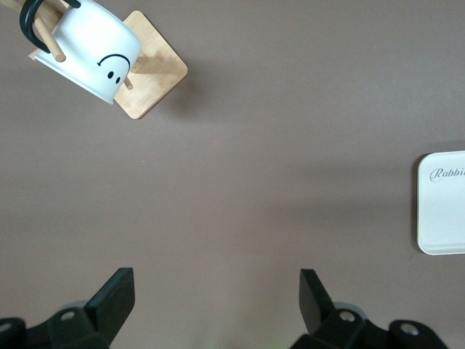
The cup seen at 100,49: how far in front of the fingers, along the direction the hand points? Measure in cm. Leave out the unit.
16.6
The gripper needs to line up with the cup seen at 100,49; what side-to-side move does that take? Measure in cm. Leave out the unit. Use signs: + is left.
14.0
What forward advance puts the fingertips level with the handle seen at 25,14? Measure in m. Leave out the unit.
0.132
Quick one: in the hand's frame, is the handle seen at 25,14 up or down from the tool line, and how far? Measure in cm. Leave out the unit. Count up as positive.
21.3
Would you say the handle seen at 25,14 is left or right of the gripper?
left
